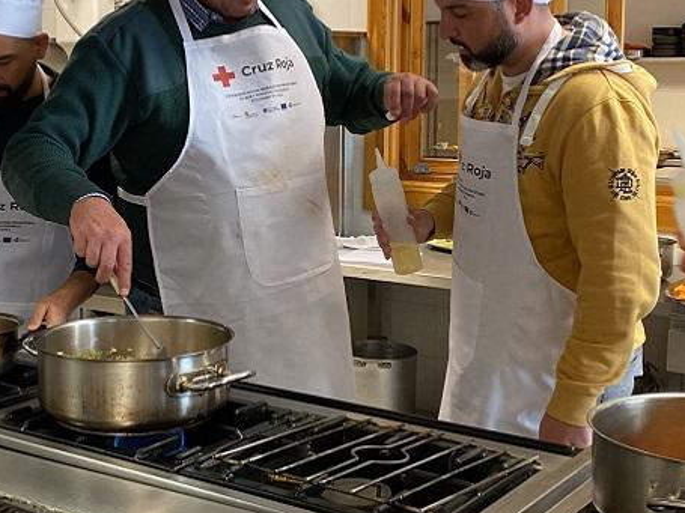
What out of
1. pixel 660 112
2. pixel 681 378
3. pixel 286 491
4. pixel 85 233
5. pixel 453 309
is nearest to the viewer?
pixel 286 491

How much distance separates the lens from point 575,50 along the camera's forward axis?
7.48ft

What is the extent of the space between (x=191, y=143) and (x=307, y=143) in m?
0.30

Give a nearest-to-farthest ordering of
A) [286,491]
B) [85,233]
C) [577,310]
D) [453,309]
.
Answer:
1. [286,491]
2. [85,233]
3. [577,310]
4. [453,309]

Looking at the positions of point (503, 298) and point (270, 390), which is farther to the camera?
point (503, 298)

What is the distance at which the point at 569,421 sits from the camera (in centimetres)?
210

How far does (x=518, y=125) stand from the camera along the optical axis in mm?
2286

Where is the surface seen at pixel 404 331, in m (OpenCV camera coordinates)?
(0.26, 0.32, 4.66)

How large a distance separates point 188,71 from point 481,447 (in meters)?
1.05

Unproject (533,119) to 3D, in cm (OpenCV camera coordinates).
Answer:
(38, -28, 222)

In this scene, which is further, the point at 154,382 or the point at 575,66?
the point at 575,66

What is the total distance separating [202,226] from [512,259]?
0.66m

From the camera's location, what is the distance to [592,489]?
1.34 metres

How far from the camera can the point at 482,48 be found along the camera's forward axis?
2.37m

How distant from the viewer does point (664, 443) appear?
141cm

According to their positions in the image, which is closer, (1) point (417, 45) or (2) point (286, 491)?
(2) point (286, 491)

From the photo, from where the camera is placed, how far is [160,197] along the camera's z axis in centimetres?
229

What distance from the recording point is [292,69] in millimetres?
2401

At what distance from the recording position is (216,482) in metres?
1.43

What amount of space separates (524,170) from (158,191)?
0.76 m

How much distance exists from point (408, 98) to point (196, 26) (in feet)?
1.71

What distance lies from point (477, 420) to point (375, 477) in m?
1.01

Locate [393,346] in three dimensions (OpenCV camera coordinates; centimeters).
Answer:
(20, 36, 440)
